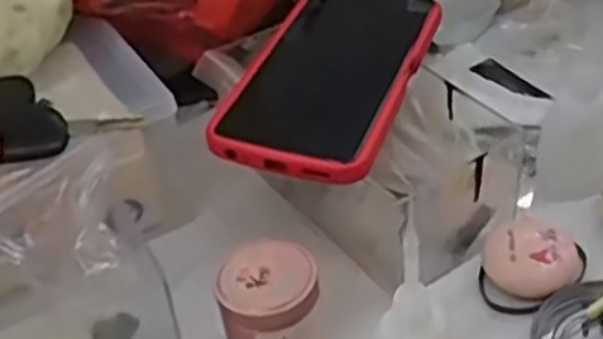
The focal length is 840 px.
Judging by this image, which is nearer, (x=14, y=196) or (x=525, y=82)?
(x=14, y=196)

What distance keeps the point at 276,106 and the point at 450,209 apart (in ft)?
0.886

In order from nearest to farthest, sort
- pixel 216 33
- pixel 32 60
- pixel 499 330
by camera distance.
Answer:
pixel 499 330 → pixel 32 60 → pixel 216 33

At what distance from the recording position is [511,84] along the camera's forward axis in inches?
22.12

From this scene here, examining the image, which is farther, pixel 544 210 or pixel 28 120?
pixel 544 210

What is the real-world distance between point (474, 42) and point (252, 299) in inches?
12.78

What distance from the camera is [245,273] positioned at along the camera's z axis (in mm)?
375

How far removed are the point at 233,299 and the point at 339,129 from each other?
1.077 feet

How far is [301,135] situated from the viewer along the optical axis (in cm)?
68.2

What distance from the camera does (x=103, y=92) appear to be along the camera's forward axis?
1.553 feet

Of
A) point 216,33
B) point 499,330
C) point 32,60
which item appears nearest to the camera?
point 499,330

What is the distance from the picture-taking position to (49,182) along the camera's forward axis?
411 millimetres

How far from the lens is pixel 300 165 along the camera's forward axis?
39.8 centimetres

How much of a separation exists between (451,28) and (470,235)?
20.6 centimetres

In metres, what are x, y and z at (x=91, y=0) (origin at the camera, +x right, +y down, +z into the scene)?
(-0.118, -0.096, 0.508)

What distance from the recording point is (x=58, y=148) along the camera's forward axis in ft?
1.382

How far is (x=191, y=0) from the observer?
518 millimetres

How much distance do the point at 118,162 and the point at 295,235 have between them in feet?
0.356

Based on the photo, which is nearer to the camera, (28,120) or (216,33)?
(28,120)

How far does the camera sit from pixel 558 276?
0.425 metres

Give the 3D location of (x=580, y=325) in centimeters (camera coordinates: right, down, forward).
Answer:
(14.0, 7.9, 40.7)

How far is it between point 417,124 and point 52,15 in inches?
8.19

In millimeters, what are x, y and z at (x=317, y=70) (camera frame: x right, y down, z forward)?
(13, -75, 644)
